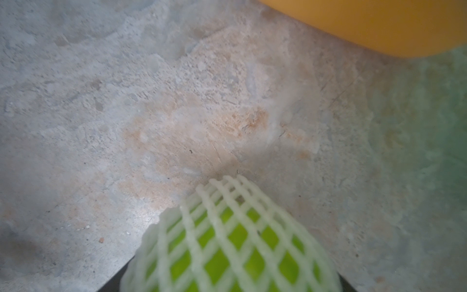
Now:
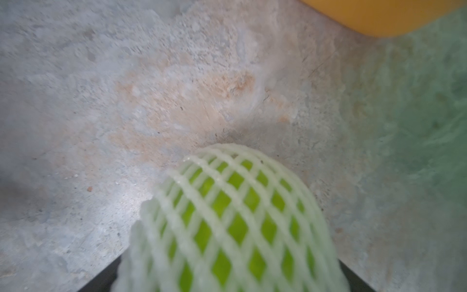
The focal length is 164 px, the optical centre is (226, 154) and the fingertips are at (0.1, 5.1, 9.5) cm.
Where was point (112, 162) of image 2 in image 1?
[123, 212]
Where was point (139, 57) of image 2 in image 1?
[145, 102]
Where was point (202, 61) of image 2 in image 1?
[210, 100]
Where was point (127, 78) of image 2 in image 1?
[134, 125]
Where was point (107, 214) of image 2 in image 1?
[119, 265]
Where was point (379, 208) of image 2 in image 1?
[429, 252]
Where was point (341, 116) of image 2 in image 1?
[371, 147]
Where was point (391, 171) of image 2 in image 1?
[439, 207]
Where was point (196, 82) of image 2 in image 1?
[204, 123]
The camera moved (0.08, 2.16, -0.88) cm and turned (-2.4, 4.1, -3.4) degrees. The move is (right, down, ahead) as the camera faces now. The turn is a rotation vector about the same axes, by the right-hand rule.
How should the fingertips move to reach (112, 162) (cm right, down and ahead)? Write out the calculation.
In image 1: (123, 212)
Lens distortion: small
With the camera's turn undone = (123, 212) rotated by (2.4, -4.1, 3.4) degrees = (104, 200)
Shift in y = 200 - 162 = 38 px
Pixels from centre = 200 - 154 = 46 px
Depth = (focal length * move down - pixels from centre * move ahead) / shift = (164 * 2.16 - 46 * (-0.88)) / 38 = (354.24 - (-40.48)) / 38 = 394.72 / 38 = 10.4 cm
Right of the camera = (x - centre x) * depth / focal length = (112 - 226) * 10.4 / 164 = -7.2 cm
Down from the camera = (y - centre y) * depth / focal length = (162 - 154) * 10.4 / 164 = 0.5 cm
From the fingertips = (right, down, depth) - fingertips = (-7.2, 0.5, 10.4) - (0.1, 5.1, 9.5) = (-7.3, -4.6, 0.9) cm
Would closing now pinch that exact spot? no
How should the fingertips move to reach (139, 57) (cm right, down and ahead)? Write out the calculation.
In image 1: (145, 102)
Lens distortion: small, but non-square pixels can throw off triangulation
Estimated depth: about 10.8 cm
Right of the camera: about -5.8 cm
Down from the camera: about -6.0 cm
From the fingertips = (right, down, depth) - fingertips = (-5.8, -6.0, 10.8) - (0.1, 5.1, 9.5) = (-5.9, -11.1, 1.3) cm
Would closing now pinch that exact spot? no
